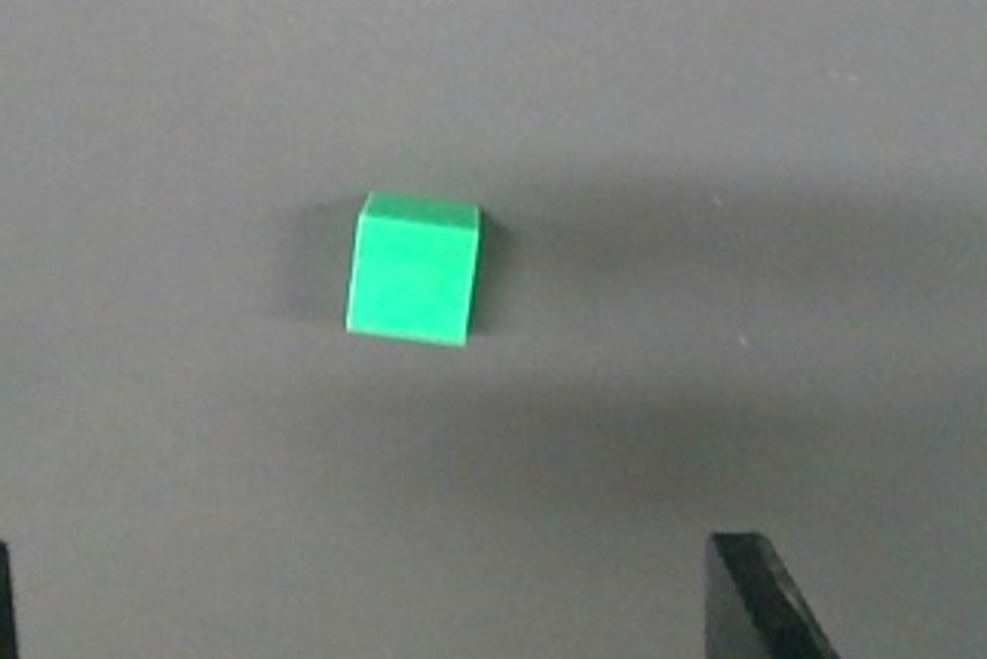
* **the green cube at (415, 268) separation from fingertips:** 0.183 meters
